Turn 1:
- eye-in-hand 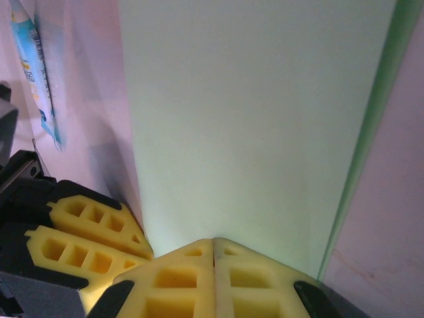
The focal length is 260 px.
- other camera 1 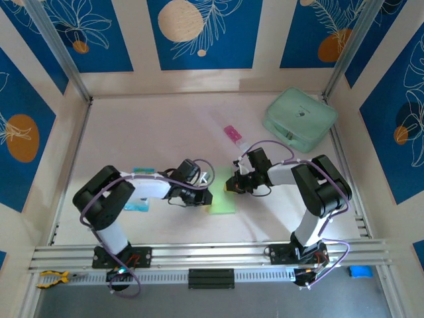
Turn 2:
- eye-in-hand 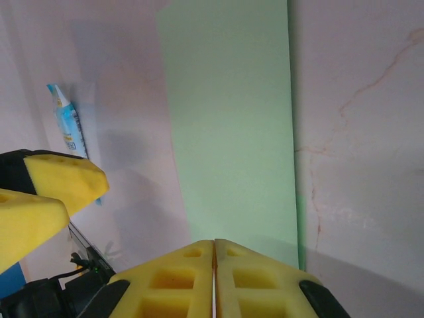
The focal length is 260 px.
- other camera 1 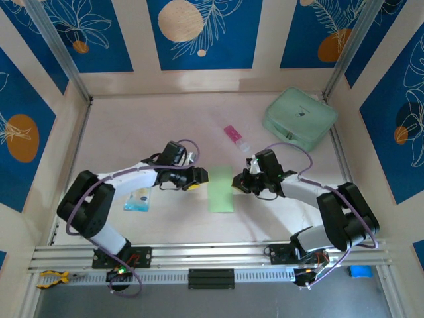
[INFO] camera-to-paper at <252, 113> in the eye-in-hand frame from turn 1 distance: 6.9 cm
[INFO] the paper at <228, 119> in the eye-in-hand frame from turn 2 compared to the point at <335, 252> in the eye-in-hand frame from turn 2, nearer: the point at <335, 252> in the eye-in-hand frame from turn 2
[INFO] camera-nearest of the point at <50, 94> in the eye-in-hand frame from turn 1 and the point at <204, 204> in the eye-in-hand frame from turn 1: the point at <204, 204> in the eye-in-hand frame from turn 1
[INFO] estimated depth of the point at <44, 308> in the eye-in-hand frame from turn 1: 12.3 cm
